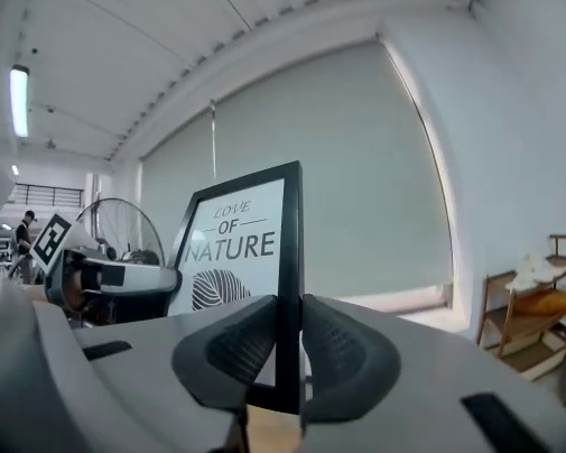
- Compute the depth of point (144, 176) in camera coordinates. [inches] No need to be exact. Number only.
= 103
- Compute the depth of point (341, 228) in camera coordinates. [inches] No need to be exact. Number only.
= 49
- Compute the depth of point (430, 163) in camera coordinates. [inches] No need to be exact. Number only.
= 38
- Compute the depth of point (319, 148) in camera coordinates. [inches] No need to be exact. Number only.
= 50
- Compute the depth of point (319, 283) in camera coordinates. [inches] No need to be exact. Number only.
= 52
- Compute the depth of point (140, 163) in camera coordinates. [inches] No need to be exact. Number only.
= 105
